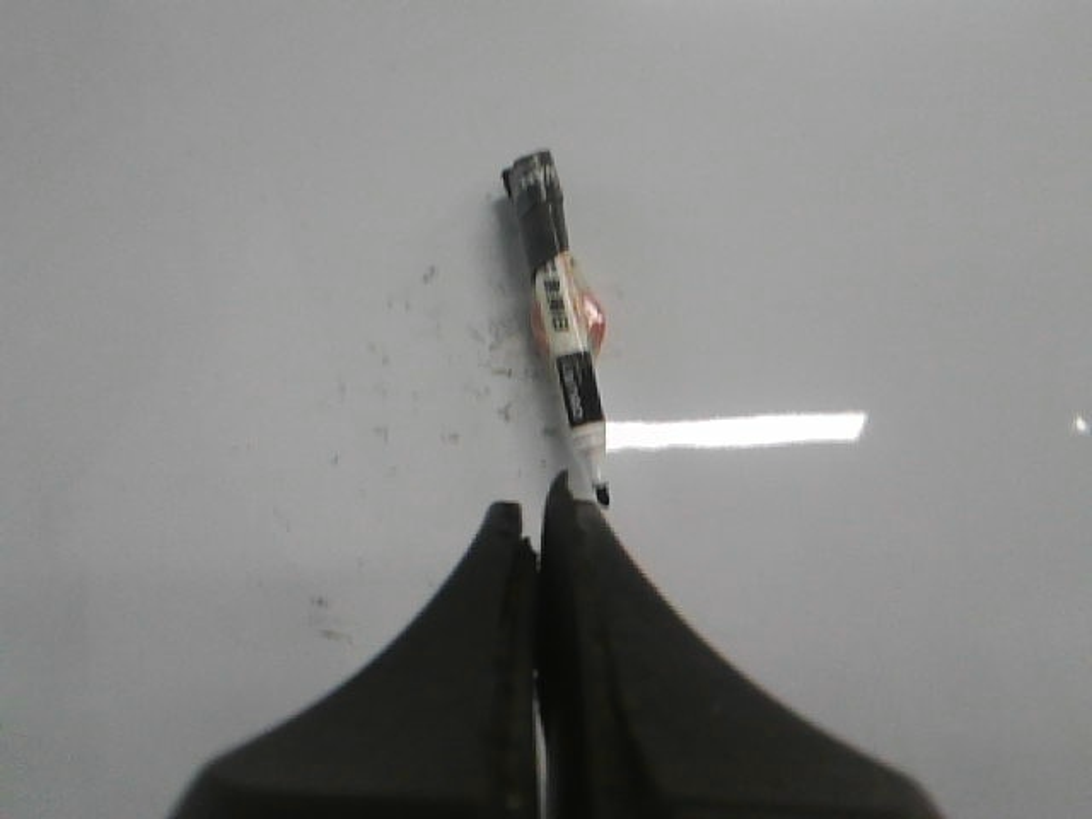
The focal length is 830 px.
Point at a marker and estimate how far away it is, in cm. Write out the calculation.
Pixel: (533, 186)
Edge pixels: (524, 157), (603, 464)
Apparent size = sqrt((603 - 524)**2 + (464 - 157)**2) = 317 px
True size ~ 12.3 cm
Distance from the camera = focal length * true size / apparent size = 830 * 12.3 / 317 = 32.2 cm
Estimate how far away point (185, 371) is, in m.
0.338
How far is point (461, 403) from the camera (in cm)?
34.1
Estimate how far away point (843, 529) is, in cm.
33.9
